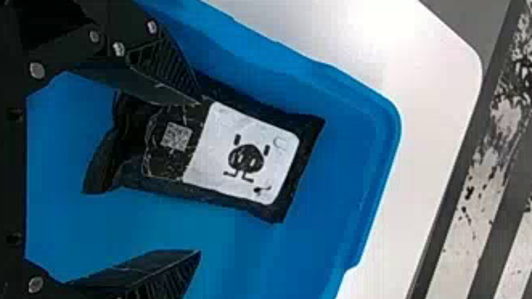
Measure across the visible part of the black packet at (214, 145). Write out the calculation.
Actual size ≈ 13.0 cm
Edges: (112, 130), (307, 160)
Size in the image = √((307 − 112)² + (160 − 130)²) = 197 px
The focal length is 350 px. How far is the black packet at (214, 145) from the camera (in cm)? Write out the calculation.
Distance = focal length × actual size ÷ size in the image = 350 × 13.0 ÷ 197 = 23.1 cm
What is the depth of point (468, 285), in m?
2.00
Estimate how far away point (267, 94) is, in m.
0.24
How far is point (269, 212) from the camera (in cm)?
26.5
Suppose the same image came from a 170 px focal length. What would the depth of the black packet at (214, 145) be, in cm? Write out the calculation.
Distance = focal length × actual size ÷ size in the image = 170 × 13.0 ÷ 197 = 11.2 cm
